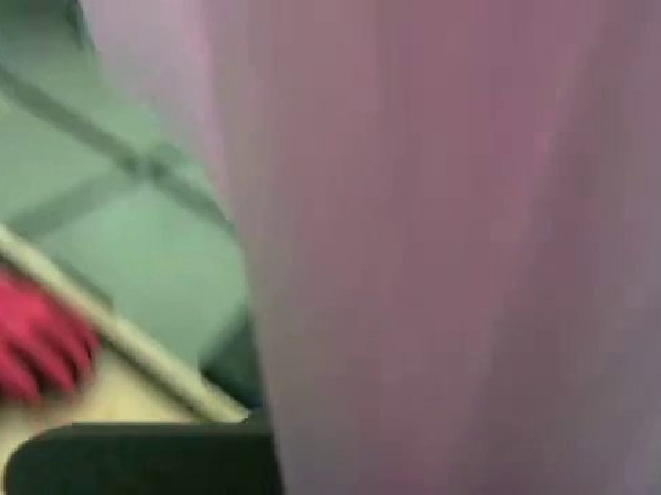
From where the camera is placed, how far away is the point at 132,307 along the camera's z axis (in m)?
1.52

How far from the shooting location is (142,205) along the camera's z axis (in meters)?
1.89

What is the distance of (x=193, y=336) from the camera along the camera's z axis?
4.912ft

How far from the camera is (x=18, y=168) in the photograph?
6.171 ft

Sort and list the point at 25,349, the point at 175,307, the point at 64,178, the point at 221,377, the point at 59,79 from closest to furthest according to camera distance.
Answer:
the point at 25,349, the point at 221,377, the point at 175,307, the point at 64,178, the point at 59,79

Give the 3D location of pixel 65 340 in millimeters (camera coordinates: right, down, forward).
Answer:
(-320, 112, 523)

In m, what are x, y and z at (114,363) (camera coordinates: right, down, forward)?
(-0.283, 0.152, 0.571)

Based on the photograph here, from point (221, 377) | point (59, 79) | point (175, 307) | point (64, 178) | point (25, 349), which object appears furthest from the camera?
point (59, 79)

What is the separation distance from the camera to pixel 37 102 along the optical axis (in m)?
2.25

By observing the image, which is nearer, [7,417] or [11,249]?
[7,417]

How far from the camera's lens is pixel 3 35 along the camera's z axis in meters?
2.65

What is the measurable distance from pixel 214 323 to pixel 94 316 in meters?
0.98

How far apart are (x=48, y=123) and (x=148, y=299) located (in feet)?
4.08

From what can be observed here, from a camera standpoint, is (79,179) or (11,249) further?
(79,179)

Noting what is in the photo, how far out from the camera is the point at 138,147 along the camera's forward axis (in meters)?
2.17

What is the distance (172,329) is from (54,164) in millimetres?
1056

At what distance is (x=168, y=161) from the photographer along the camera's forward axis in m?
2.14

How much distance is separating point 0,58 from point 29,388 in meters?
2.81

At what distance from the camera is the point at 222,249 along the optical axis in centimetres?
181.0

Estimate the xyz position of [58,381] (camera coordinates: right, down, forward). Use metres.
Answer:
(-0.311, 0.153, 0.494)

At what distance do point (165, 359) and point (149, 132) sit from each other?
6.513ft

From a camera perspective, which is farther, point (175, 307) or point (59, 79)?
point (59, 79)

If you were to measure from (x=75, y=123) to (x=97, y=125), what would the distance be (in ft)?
0.35
